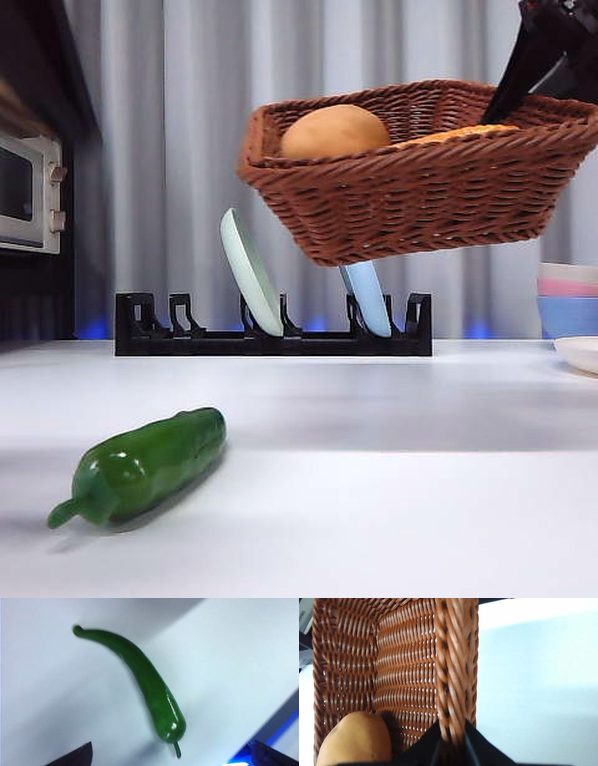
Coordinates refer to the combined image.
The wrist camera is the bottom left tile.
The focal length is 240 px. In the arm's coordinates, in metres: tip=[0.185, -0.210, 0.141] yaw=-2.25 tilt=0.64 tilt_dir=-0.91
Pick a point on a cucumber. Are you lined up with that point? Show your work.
Cucumber: pixel (140, 680)
Spot straight below the gripper: (153, 757)
Gap right in the picture ≈ -0.017 m
Gap up in the picture ≈ 0.075 m
Picture right, in the arm's axes = (cos(yaw), sin(yaw)) = (cos(-2.25), sin(-2.25)) = (-0.628, -0.778)
Picture up, in the arm's axes = (-sin(yaw), cos(yaw)) = (0.778, -0.628)
Move = gap right · picture right + gap up · picture up = -0.017 · (-0.628, -0.778) + 0.075 · (0.778, -0.628) = (0.069, -0.034) m
New position = tip + move = (0.185, -0.210) + (0.069, -0.034) = (0.254, -0.244) m
Distance to move = √(0.069² + (-0.034)²) = 0.077 m
Lined up (within 0.02 m)? 0.077 ≥ 0.02, so no
